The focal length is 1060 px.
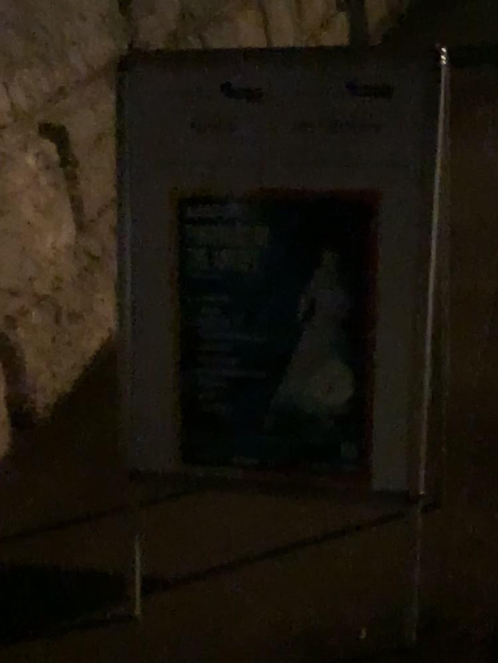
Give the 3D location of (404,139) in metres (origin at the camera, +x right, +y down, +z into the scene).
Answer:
(0.29, -0.36, 2.02)

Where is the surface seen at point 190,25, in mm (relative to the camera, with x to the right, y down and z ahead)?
(-264, -1399, 4907)

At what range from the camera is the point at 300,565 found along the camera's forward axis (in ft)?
8.08

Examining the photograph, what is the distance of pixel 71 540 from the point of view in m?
2.61

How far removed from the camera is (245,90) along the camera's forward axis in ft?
6.86

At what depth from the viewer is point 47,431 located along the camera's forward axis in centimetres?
321

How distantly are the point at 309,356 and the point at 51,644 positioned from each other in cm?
83

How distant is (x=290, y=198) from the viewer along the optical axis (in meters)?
2.09

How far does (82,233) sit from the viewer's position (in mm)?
3702

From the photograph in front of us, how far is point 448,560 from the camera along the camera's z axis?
2452 millimetres

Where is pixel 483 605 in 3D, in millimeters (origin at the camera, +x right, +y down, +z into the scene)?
(510, 594, 2286)

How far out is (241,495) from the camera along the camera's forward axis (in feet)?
8.59

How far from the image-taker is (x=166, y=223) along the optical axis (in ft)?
7.09
